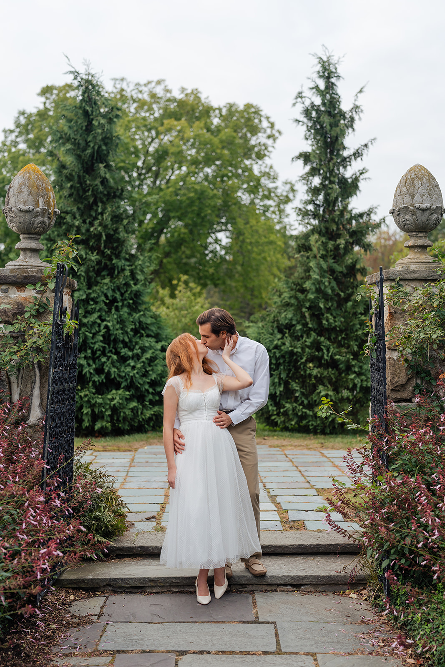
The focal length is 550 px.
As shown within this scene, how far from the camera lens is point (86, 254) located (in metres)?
9.19

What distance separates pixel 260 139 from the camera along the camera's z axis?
21.9 m

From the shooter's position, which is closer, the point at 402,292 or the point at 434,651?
the point at 434,651

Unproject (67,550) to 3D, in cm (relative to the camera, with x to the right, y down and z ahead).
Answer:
(-91, 128, 326)

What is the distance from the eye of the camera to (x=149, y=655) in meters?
2.81

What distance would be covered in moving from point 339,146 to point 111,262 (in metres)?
4.37

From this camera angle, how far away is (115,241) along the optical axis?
9391 millimetres

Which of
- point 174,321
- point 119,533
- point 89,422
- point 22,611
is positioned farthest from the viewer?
point 174,321

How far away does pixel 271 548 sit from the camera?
4004mm

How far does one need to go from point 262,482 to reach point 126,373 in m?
3.99

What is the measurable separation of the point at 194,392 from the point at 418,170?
7.70 ft

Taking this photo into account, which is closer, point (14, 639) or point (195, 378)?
point (14, 639)

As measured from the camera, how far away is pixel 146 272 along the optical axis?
9664 mm

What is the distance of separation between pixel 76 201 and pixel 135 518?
21.0 ft

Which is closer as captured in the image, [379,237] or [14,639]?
[14,639]

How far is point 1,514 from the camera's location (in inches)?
115

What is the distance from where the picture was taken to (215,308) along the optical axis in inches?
144

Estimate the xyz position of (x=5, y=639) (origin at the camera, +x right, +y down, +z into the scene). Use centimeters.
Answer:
(-111, 156, 281)

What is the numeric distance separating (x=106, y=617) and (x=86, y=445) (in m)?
1.27

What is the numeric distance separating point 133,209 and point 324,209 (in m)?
3.61

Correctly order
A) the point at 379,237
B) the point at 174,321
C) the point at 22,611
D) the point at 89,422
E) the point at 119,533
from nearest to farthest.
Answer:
the point at 22,611 < the point at 119,533 < the point at 89,422 < the point at 174,321 < the point at 379,237

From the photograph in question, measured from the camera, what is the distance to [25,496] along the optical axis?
3.10 m

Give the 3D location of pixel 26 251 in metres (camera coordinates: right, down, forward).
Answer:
(-1.46, -0.61, 4.14)
